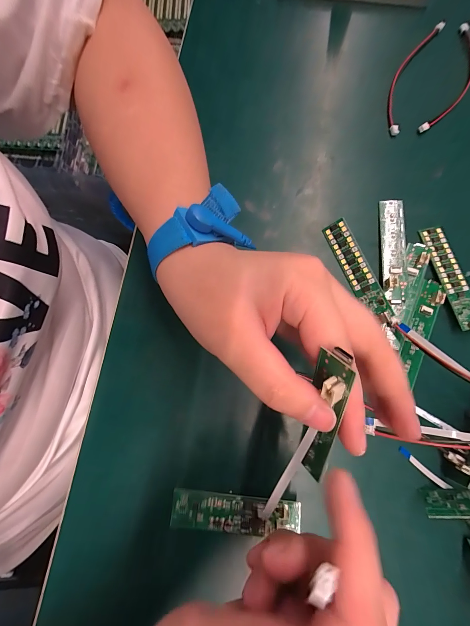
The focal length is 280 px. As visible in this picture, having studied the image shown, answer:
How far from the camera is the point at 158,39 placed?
196 millimetres

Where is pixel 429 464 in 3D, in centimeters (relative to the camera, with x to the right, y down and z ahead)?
(13.4, 10.4, 19.3)

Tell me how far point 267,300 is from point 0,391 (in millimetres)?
164

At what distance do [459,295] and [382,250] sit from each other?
0.063m

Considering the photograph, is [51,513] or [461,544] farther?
[51,513]

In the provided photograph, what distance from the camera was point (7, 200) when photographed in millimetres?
150

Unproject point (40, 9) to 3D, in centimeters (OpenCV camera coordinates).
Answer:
(-11.1, -17.4, 16.0)

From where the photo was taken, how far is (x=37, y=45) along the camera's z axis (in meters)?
0.170

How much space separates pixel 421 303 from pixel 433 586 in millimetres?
188

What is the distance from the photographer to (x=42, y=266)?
0.170 metres

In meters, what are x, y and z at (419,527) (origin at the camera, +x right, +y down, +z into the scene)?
(0.125, 0.145, 0.190)

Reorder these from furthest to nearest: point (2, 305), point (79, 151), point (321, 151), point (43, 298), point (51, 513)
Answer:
point (79, 151) → point (51, 513) → point (321, 151) → point (43, 298) → point (2, 305)

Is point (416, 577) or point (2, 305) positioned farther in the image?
point (416, 577)

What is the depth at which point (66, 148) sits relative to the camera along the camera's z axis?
1.556 feet

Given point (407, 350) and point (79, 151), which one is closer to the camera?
point (407, 350)

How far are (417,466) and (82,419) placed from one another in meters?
0.274

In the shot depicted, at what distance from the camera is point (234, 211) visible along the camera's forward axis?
15.8 centimetres

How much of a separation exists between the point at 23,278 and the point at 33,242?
0.023 meters

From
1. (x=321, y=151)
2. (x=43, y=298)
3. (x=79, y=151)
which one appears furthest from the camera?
(x=79, y=151)

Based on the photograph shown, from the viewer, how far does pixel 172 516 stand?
183 mm

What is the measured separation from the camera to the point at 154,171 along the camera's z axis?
0.659 feet

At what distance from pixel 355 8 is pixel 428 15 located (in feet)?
0.220

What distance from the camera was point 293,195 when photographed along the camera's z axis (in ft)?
0.770
